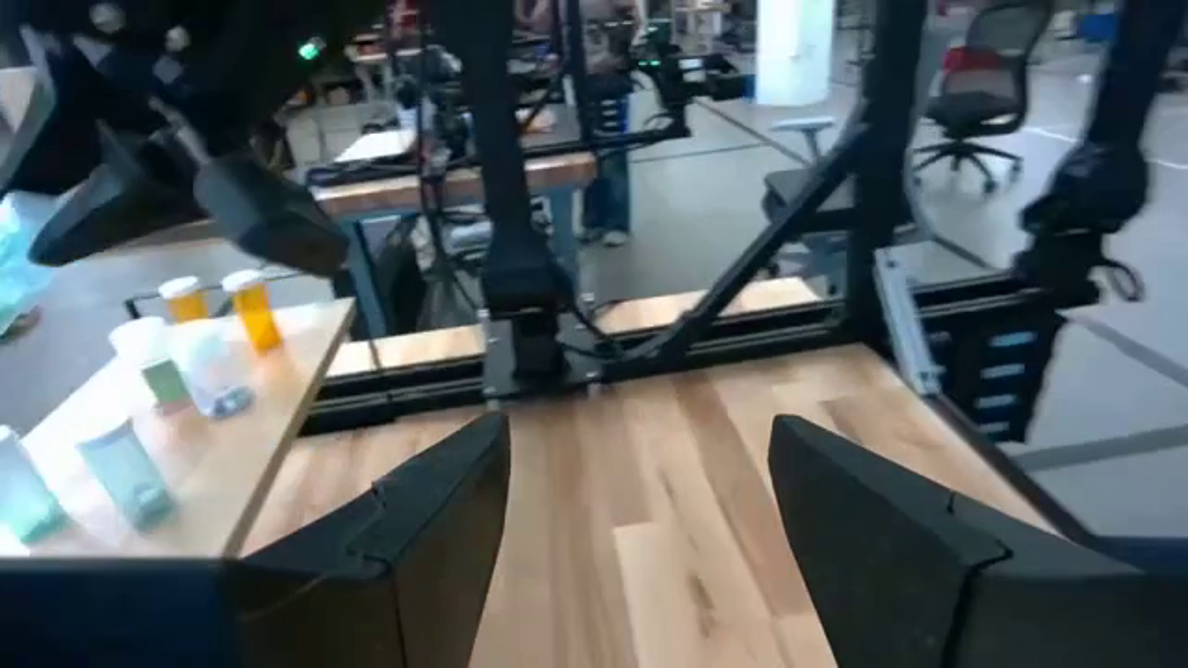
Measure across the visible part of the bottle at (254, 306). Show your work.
Physical size ≈ 6.6 cm
Opposite edges: (237, 271), (274, 346)
Size in pixels = √((274 - 237)² + (346 - 271)²) = 84 px
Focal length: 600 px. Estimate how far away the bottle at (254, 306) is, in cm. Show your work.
Distance = focal length · physical size / size in pixels = 600 · 6.6 / 84 = 47.1 cm
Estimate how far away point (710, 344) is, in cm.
66.9
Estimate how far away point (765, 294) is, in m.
0.77
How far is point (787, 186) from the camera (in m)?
2.44
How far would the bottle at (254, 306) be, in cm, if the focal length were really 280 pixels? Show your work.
Distance = focal length · physical size / size in pixels = 280 · 6.6 / 84 = 22.0 cm
